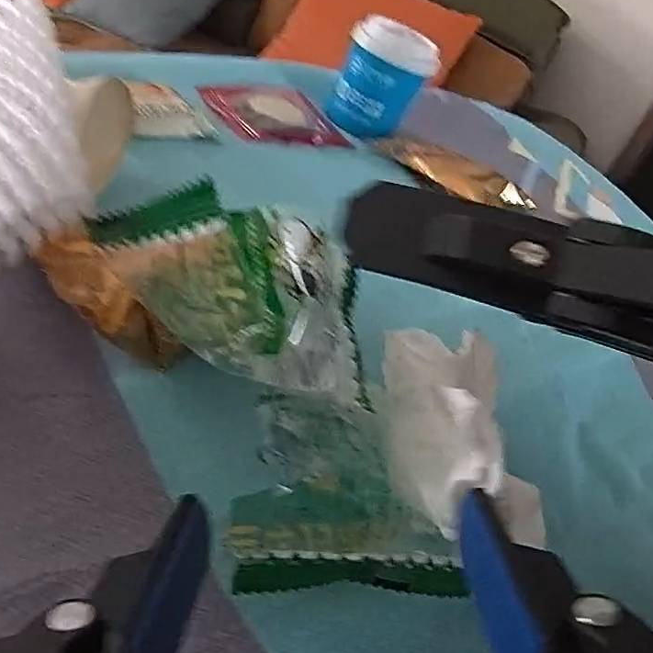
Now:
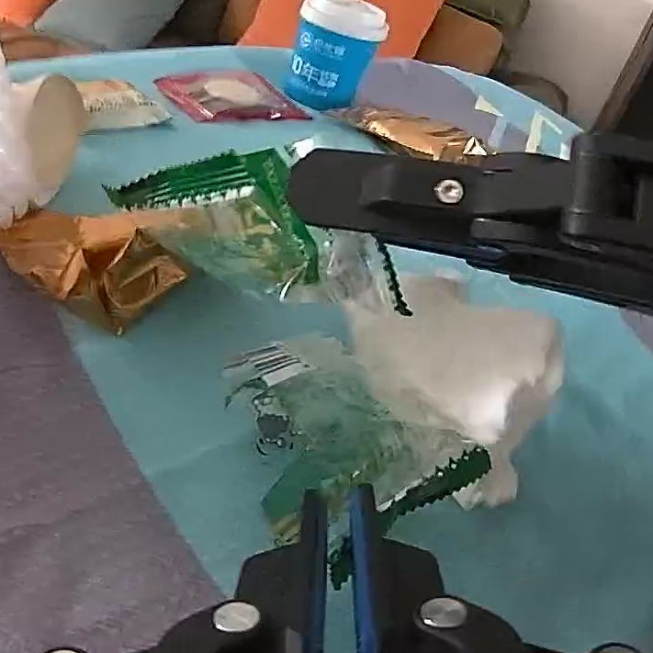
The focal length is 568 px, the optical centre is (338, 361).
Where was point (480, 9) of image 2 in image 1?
[511, 42]
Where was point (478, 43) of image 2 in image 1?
[506, 77]
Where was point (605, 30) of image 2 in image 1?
[631, 76]
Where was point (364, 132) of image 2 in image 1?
[403, 166]
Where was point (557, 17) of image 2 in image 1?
[584, 58]
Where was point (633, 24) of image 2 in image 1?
out of view
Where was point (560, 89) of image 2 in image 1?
[580, 130]
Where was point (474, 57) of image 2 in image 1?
[501, 91]
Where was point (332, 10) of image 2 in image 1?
[386, 38]
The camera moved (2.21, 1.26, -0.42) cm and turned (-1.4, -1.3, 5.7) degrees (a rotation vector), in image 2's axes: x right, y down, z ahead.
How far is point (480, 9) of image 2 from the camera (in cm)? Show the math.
Match in image 1: (511, 42)
Lens distortion: too large to triangulate
Depth by eye ≈ 111.6 cm
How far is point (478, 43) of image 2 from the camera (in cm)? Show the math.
Match in image 1: (506, 77)
Lens distortion: too large to triangulate
Depth by eye ≈ 112.5 cm
